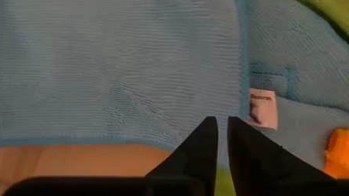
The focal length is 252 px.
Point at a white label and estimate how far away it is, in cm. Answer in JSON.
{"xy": [261, 107], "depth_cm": 13.8}
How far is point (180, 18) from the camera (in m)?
0.14
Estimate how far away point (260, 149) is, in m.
0.07
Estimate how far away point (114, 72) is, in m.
0.15
